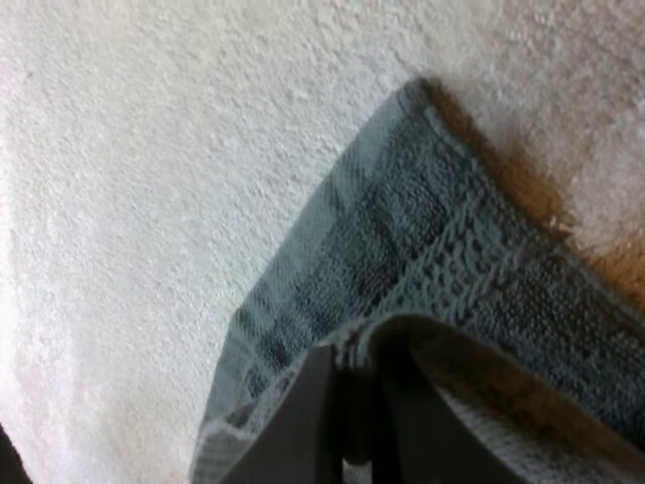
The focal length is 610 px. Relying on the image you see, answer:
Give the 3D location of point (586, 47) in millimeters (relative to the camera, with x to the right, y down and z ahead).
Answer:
(55, -44, 133)

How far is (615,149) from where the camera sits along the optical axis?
13.6cm

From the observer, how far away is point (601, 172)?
14.0 cm

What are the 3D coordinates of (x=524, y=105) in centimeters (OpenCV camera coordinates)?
(4.7, -3.5, 14.8)

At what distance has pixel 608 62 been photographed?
13.1cm

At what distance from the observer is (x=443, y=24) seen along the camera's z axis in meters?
0.15

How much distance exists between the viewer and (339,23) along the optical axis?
0.584ft

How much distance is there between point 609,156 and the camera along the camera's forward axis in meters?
0.14

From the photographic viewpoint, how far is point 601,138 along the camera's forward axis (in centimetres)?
13.7

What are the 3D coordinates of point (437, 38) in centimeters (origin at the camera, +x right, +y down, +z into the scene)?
(2.8, -5.4, 15.8)

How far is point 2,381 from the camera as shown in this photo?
0.61m

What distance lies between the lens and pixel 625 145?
0.14 m
